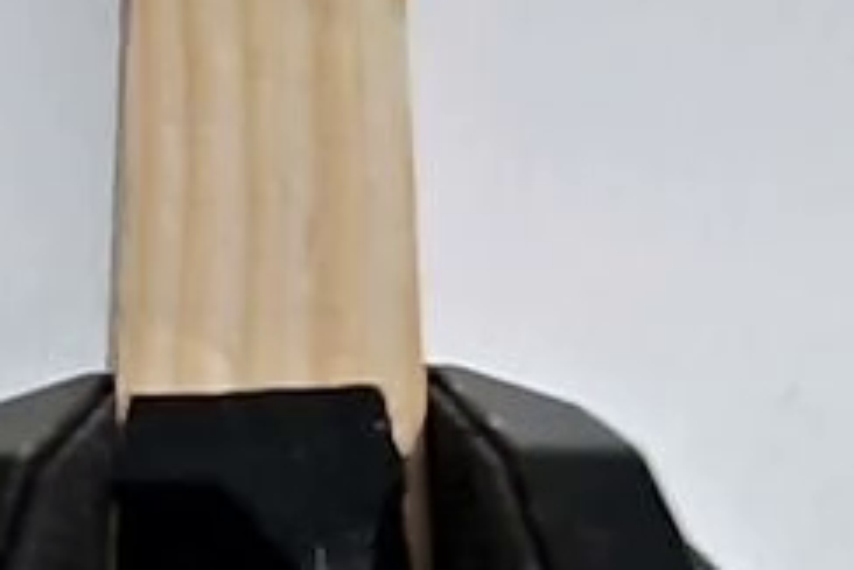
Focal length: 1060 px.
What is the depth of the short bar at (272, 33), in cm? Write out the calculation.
Actual span ~ 2.8 cm
Edges: (123, 36), (403, 32)
Span in the image = sqrt((403 - 123)**2 + (36 - 32)**2) = 280 px
Depth = focal length * actual span / span in the image = 1060 * 2.8 / 280 = 10.6 cm
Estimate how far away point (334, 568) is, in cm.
8.9
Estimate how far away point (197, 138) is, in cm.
10.3
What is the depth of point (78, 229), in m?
0.11
